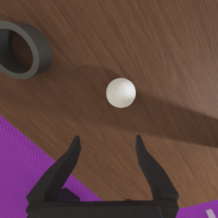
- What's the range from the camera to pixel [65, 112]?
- Pixel [65, 112] sits about 35.6 cm away.
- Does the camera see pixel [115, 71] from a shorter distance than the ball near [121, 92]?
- nope
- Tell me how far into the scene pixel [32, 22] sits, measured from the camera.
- Looks like 26.6 cm.
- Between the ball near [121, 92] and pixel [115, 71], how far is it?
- That's roughly 6.8 cm.
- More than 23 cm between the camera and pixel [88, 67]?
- yep
